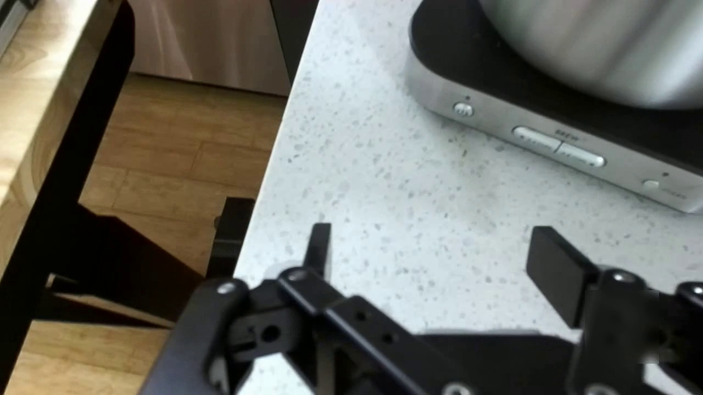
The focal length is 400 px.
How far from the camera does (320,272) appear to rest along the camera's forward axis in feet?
0.415

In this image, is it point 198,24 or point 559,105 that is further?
point 198,24

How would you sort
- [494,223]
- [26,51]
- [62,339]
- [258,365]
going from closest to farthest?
1. [258,365]
2. [494,223]
3. [26,51]
4. [62,339]

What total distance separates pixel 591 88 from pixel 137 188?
49.68 inches

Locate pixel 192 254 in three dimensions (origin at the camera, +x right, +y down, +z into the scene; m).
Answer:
(-0.446, 0.153, 1.108)

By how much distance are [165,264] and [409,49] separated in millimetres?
578

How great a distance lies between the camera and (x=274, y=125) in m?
1.274

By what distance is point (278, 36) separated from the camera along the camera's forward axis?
1.016 meters

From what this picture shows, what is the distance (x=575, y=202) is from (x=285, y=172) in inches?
5.64

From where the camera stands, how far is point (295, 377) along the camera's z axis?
164 mm

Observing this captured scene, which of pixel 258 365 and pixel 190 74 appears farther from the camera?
pixel 190 74

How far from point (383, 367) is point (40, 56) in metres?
0.477

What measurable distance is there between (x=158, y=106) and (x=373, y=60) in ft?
4.156

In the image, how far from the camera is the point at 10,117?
0.364 m

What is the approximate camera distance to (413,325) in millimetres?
172

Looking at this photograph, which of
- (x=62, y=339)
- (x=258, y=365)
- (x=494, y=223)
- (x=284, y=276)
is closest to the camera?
(x=284, y=276)

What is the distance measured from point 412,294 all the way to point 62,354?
1.170 metres

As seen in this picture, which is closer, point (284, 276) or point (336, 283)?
point (284, 276)

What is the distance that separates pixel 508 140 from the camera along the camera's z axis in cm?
19.6

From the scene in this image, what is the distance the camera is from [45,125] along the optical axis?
0.368m

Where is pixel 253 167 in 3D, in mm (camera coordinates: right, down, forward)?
(-305, -96, 1215)

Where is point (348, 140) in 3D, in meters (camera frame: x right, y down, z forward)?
(-0.003, -0.031, 0.211)

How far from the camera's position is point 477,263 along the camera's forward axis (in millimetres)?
183
